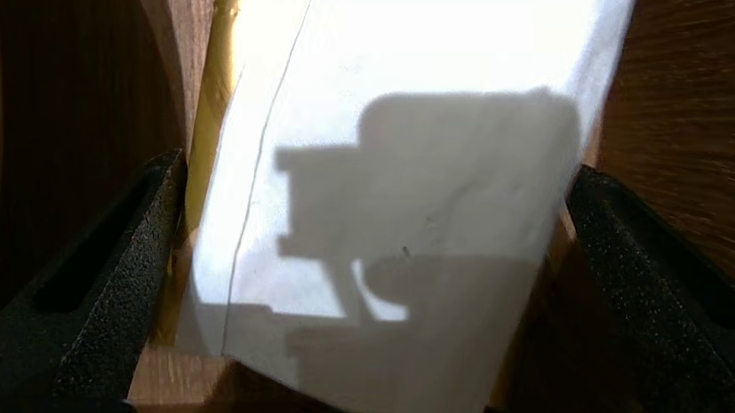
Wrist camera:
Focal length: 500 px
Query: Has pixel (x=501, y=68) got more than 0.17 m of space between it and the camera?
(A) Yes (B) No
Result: (B) No
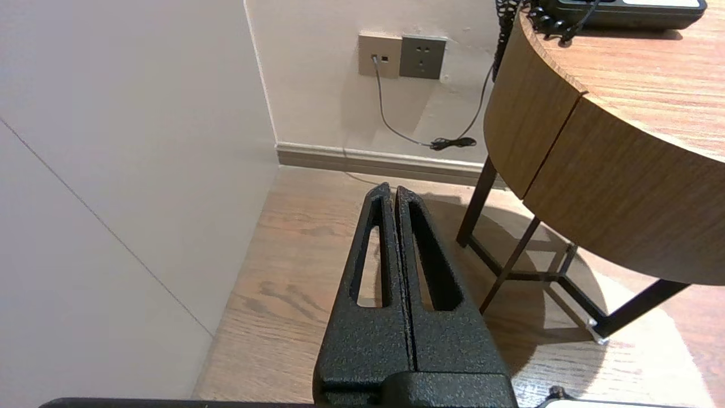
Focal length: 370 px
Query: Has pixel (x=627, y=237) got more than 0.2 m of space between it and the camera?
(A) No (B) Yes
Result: (B) Yes
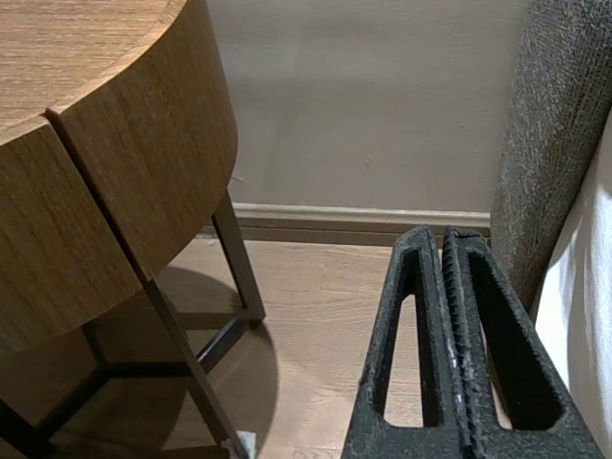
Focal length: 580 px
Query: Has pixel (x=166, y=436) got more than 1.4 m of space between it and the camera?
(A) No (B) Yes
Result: (A) No
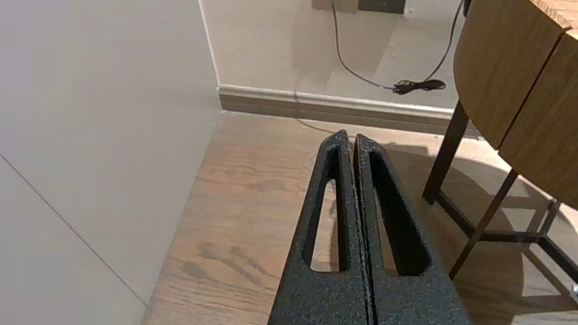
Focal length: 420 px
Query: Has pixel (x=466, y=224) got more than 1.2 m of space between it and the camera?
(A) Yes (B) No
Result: (B) No
